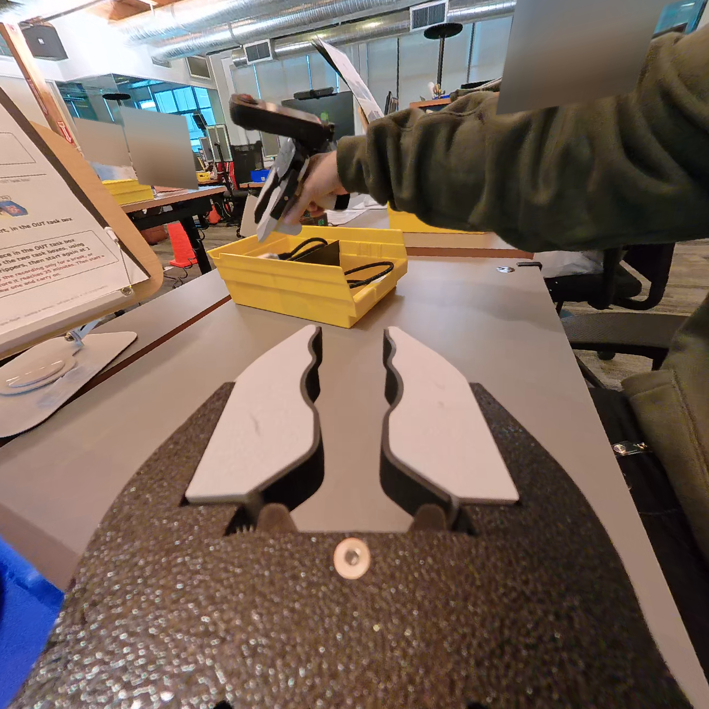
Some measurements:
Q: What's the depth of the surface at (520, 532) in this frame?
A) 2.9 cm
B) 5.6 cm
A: B)
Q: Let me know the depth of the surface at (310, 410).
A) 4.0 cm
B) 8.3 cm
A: B)
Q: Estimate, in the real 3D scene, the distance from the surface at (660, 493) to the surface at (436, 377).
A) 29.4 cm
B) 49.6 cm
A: A)
